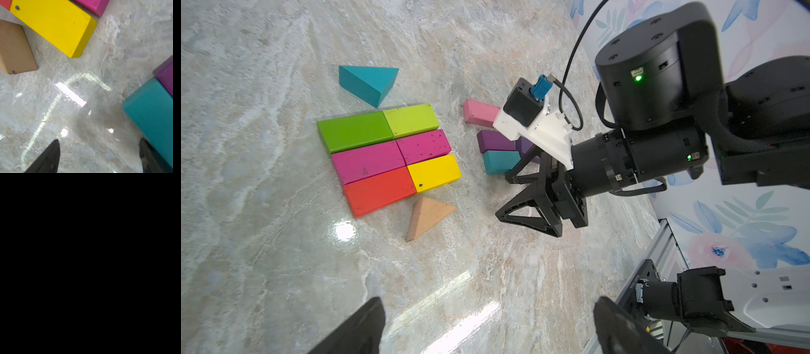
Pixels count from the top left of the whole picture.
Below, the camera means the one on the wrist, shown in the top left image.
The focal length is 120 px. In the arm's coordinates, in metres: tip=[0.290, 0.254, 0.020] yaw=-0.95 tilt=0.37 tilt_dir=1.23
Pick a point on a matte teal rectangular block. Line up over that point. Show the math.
Matte teal rectangular block: at (168, 126)
Going straight down, the gripper lands at: (104, 137)
Error right in the picture ~ 0.045 m
Error up in the picture ~ 0.025 m
Picture right, in the arm's axes = (cos(yaw), sin(yaw)) = (cos(-0.95), sin(-0.95)) = (0.582, -0.813)
Picture up, in the arm's axes = (-sin(yaw), cos(yaw)) = (0.813, 0.582)
Move = error right * picture right + error up * picture up = 0.045 * (0.582, -0.813) + 0.025 * (0.813, 0.582) = (0.047, -0.022) m
Target = tip + move = (0.290, 0.254) + (0.047, -0.022) = (0.337, 0.232) m
Distance to move = sqrt(0.047**2 + (-0.022)**2) = 0.052 m
Lined up before moving (within 0.02 m)? 0.052 >= 0.02, so no
